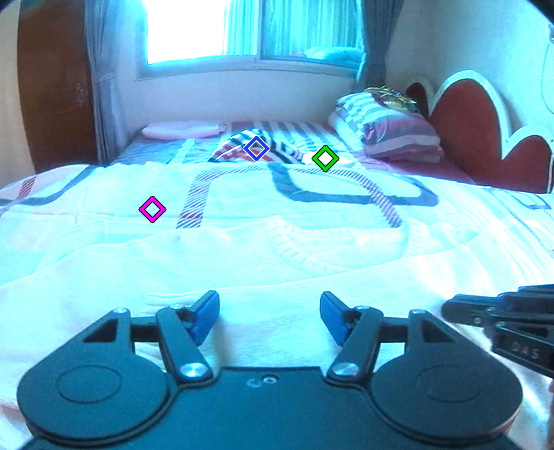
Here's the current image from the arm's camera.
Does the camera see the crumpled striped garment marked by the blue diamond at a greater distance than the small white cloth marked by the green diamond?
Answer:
No.
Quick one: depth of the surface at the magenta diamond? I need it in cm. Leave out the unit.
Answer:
27.4
